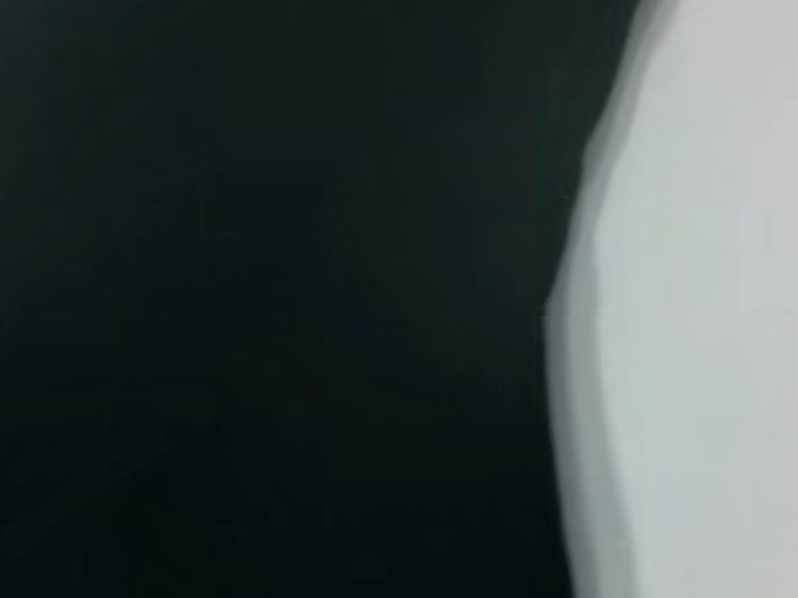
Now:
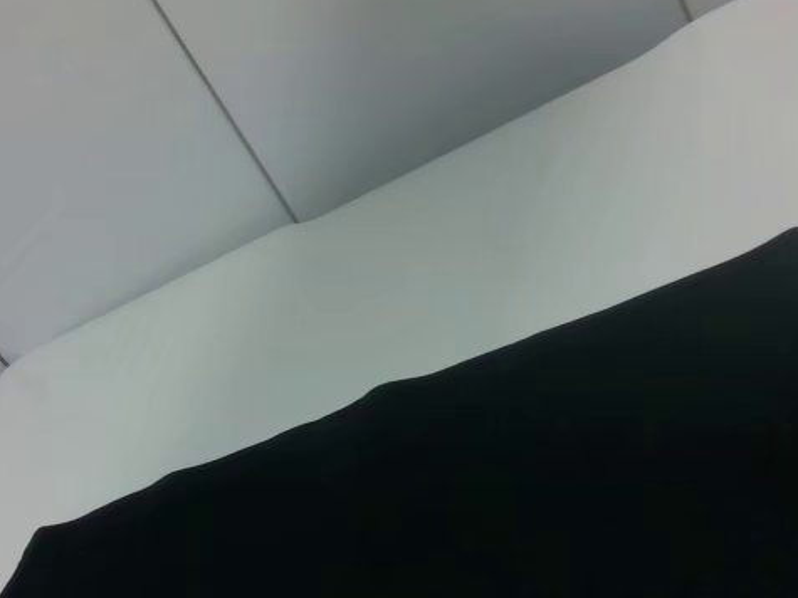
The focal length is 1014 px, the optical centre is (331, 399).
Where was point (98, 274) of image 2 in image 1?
out of view
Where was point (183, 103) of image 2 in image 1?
out of view
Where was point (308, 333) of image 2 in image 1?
out of view
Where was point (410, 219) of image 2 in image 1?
out of view
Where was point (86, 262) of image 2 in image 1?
out of view
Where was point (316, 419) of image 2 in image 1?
out of view
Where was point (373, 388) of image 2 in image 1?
out of view
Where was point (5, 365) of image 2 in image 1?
out of view
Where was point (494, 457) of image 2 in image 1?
out of view
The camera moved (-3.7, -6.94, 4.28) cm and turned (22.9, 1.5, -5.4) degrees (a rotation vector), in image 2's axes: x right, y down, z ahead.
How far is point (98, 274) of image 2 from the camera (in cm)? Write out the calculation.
In image 1: out of view, so can't triangulate
Depth by eye ≈ 110.5 cm
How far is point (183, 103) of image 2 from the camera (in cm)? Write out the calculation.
In image 1: out of view, so can't triangulate
Depth by eye ≈ 96.1 cm
